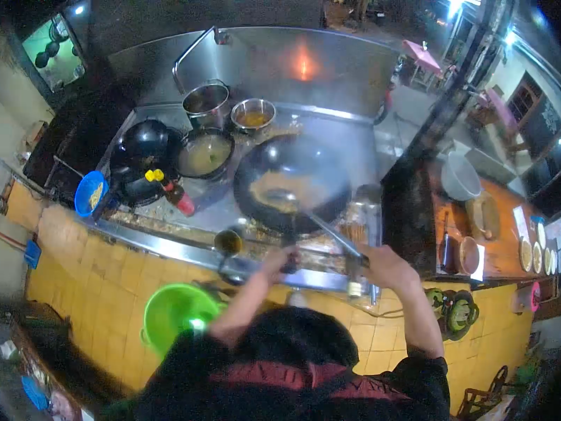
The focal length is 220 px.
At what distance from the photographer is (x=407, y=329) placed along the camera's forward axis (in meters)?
0.308

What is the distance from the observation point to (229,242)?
0.692m

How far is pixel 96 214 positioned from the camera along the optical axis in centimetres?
71.0

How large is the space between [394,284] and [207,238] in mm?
679

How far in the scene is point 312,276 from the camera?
30.62 inches

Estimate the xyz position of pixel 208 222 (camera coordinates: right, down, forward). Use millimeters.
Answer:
(-277, 47, 800)

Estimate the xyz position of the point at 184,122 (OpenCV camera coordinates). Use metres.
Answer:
(-0.448, -0.418, 0.888)

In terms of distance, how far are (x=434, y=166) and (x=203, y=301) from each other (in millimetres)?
1107

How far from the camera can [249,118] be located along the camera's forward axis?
92.2 cm

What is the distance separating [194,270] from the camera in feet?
4.279

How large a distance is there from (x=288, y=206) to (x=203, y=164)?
1.389ft

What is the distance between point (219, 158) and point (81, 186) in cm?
73.6

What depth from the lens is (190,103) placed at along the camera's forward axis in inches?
34.37

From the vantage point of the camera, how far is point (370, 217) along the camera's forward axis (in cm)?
81.7

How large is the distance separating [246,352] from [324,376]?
133mm

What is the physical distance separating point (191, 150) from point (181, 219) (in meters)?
0.302

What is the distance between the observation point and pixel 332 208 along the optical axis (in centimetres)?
72.2

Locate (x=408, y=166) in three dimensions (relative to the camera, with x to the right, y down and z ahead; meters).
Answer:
(0.585, -0.197, 0.842)
